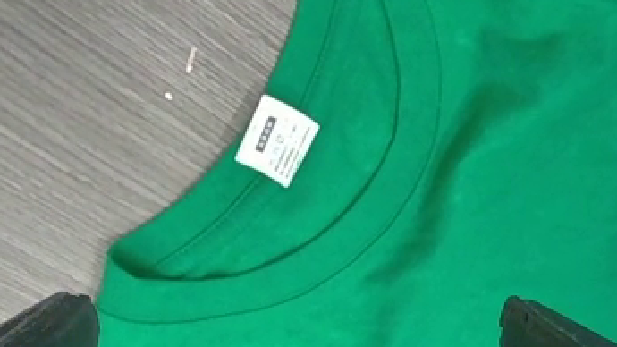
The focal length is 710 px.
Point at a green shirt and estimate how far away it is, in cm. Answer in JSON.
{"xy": [555, 58], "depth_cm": 31.2}
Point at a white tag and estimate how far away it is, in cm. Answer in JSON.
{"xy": [278, 138], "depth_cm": 29.3}
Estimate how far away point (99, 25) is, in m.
0.277
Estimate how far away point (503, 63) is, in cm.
31.7
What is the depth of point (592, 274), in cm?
35.7
